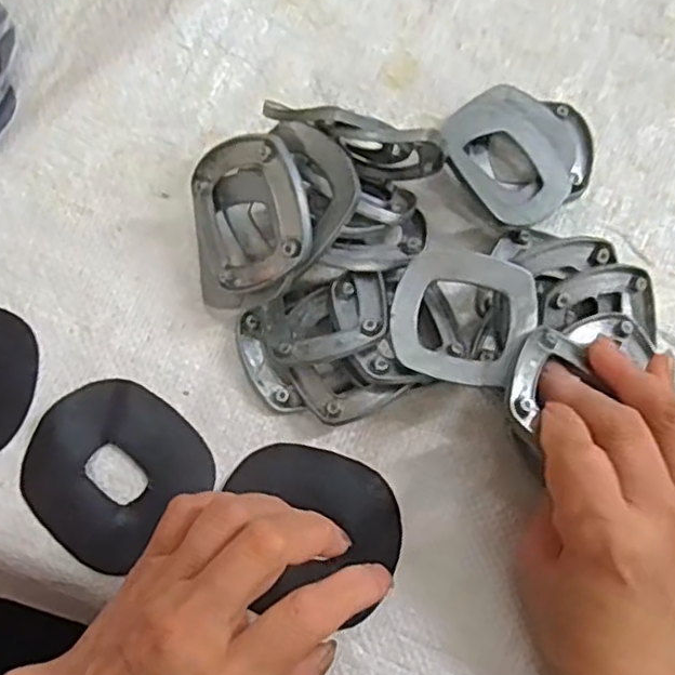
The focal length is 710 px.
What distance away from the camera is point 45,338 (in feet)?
1.051

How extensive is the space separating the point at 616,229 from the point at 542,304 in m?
0.081

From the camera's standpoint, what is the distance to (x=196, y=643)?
220 mm

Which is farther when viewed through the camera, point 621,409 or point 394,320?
point 394,320

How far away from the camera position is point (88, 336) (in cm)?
32.4

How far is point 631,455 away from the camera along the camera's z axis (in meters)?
0.268

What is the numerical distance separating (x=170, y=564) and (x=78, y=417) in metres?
0.096

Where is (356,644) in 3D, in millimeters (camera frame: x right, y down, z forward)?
(8, 133, 295)

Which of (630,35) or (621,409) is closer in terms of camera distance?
(621,409)

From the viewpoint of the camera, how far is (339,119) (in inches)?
11.84

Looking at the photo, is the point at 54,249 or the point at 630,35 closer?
the point at 54,249

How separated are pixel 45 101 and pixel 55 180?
0.135 ft

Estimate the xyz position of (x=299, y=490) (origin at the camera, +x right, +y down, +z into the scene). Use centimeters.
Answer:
(-1.8, 7.0, 31.5)

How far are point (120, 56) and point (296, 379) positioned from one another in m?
0.188

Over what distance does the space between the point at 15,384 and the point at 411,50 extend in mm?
266

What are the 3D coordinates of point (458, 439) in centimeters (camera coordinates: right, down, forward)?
(5.5, 4.9, 33.1)

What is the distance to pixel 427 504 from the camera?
0.321 m

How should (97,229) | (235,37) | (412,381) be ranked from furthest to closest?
(235,37)
(97,229)
(412,381)

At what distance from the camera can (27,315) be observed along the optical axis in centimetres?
32.4

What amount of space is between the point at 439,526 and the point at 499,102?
0.690ft

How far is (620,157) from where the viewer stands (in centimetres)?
38.9

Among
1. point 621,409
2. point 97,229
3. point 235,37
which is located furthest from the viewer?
point 235,37

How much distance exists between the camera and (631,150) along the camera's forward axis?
1.286 feet
